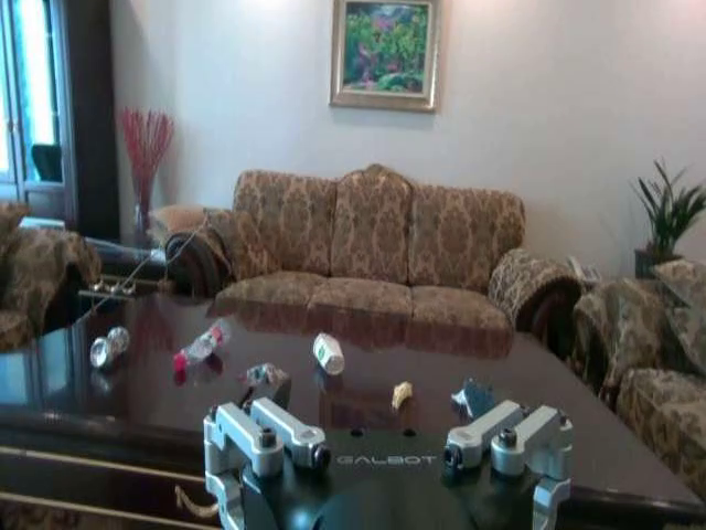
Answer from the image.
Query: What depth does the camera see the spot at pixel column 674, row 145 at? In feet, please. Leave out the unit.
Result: 8.4
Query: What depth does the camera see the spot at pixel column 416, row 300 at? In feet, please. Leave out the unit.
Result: 6.9
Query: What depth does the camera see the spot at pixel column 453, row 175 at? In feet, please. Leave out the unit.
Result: 9.0
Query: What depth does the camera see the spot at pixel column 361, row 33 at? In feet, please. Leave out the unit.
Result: 8.9
